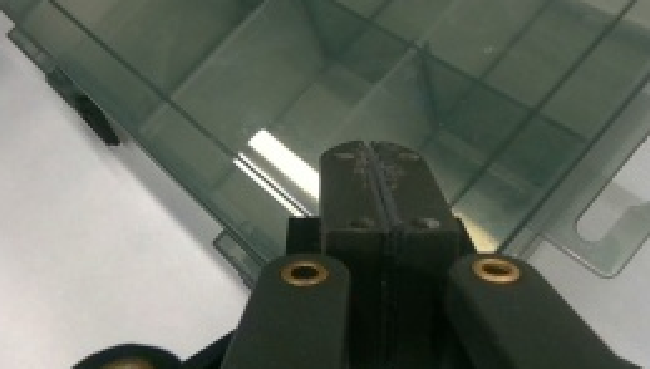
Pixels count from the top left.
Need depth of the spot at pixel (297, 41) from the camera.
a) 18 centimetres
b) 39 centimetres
a

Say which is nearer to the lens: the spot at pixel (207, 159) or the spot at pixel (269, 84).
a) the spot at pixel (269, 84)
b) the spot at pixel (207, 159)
b

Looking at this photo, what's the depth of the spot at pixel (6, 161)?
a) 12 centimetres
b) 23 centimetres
b

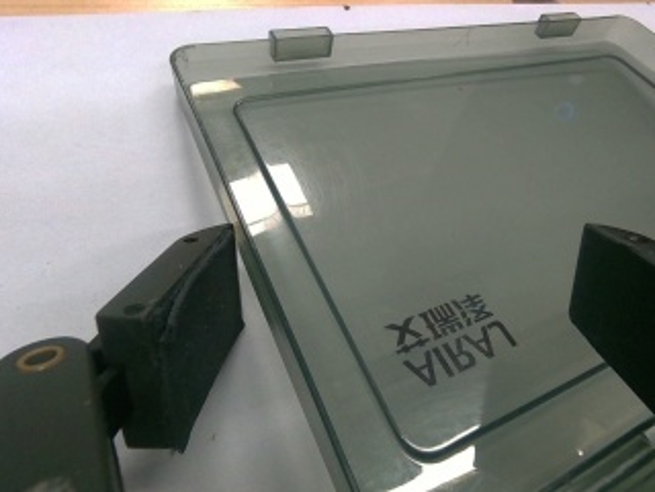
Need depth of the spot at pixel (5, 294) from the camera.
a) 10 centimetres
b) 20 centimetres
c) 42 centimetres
a

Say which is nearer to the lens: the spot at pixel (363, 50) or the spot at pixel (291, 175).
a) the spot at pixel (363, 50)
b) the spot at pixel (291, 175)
b

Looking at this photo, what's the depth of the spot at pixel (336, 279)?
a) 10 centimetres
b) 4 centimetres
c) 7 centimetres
a

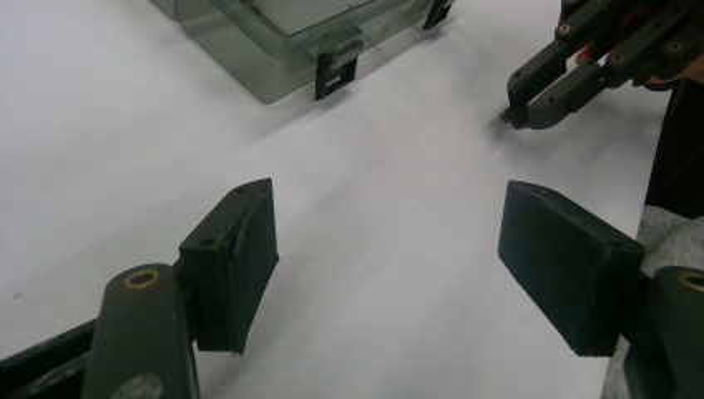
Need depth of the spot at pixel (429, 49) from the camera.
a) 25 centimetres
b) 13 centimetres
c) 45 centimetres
a

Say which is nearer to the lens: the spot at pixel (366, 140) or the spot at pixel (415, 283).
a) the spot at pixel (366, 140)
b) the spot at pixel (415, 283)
b

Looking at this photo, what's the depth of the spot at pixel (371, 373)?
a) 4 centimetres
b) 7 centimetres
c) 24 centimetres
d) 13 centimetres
d

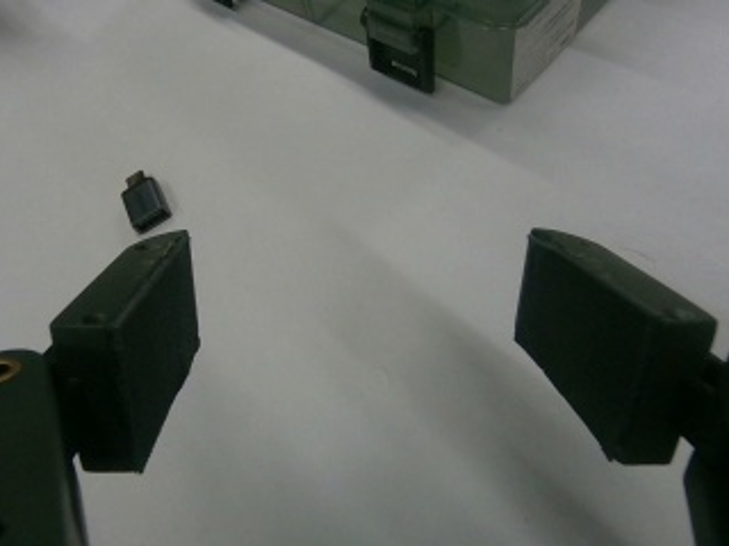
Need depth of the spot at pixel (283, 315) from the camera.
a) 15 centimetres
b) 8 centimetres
a

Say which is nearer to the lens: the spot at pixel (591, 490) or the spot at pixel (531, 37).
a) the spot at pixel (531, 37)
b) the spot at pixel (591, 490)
b

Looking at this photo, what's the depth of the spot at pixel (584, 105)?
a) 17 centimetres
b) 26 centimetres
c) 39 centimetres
a

